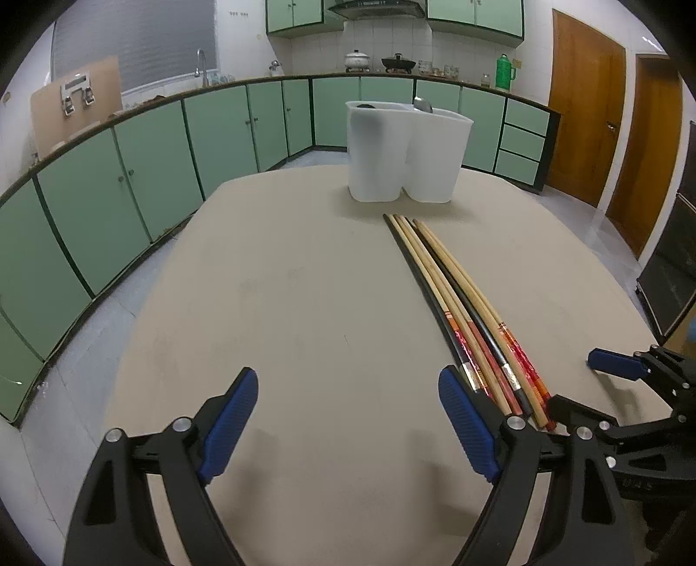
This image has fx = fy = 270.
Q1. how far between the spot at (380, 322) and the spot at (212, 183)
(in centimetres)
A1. About 163.1 cm

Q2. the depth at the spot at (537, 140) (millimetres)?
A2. About 1425 mm

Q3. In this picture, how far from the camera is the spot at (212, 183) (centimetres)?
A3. About 138.5 cm

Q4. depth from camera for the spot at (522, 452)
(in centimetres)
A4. About 5.6 cm

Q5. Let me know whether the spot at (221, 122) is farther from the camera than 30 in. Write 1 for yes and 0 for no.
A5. 1

